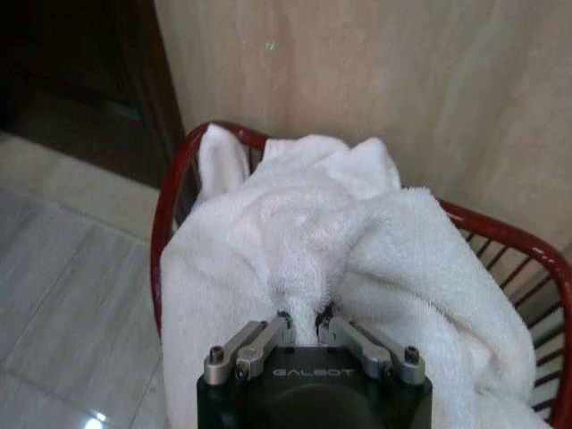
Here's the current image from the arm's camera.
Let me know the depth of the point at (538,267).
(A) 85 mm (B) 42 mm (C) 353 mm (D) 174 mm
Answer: (C)
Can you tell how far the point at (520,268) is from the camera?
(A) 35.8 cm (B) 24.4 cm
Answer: (A)
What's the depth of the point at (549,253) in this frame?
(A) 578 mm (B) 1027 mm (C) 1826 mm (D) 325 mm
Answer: (D)
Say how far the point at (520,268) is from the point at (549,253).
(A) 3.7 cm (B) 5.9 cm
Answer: (A)
